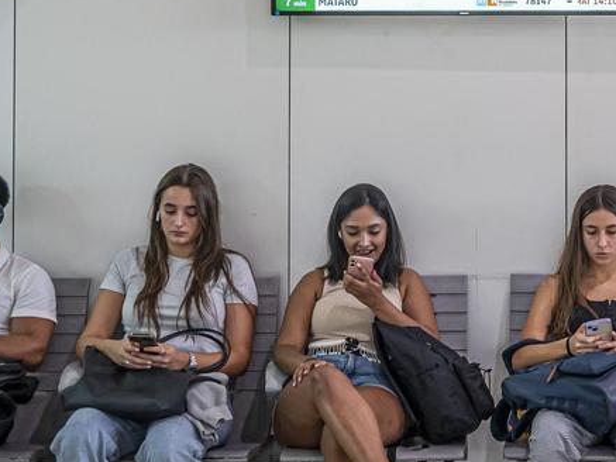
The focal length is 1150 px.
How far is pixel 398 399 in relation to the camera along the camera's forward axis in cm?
395

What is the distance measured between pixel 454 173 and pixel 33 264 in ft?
5.39

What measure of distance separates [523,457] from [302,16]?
1.91 meters

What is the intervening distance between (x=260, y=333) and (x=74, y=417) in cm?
84

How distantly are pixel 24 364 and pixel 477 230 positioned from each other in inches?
68.8

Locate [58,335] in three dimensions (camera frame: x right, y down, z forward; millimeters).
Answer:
(-939, 400, 4591)

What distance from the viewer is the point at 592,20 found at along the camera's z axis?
4.37 meters

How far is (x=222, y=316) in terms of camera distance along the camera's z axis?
14.0 ft

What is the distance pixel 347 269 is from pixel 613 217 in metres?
0.98

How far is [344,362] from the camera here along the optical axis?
13.3ft

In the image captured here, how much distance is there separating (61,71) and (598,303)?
2306 mm

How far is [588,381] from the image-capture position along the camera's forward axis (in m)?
3.67

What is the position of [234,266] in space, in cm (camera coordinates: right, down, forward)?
(-26, 13, 435)

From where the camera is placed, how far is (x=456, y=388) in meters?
3.84

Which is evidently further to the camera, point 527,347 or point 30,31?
point 30,31

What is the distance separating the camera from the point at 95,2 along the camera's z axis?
185 inches

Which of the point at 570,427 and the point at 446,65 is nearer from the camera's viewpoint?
the point at 570,427

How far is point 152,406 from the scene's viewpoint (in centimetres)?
382

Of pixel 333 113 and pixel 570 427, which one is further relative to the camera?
pixel 333 113

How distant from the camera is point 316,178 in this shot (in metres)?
4.58

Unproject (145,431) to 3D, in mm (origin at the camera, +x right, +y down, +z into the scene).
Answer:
(-526, 664, 3938)
